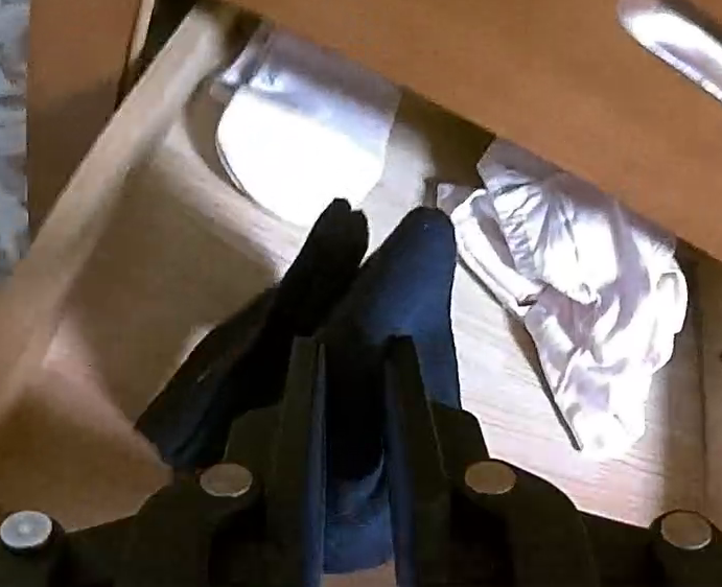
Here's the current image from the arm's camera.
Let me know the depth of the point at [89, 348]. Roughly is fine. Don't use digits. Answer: Two hundred thirty-three millimetres.
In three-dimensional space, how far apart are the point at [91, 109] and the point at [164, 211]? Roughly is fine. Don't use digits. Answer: Fifty-six millimetres.
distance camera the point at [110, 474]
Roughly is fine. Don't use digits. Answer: Two hundred seventeen millimetres.
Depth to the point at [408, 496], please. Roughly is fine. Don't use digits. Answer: Eighty millimetres.
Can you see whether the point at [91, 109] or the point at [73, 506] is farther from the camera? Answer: The point at [91, 109].
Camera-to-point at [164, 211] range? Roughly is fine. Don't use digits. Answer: Two hundred seventy-one millimetres.
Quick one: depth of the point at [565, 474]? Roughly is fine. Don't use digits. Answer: Three hundred two millimetres.
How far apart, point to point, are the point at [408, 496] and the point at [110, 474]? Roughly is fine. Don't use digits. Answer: One hundred seventy-three millimetres.
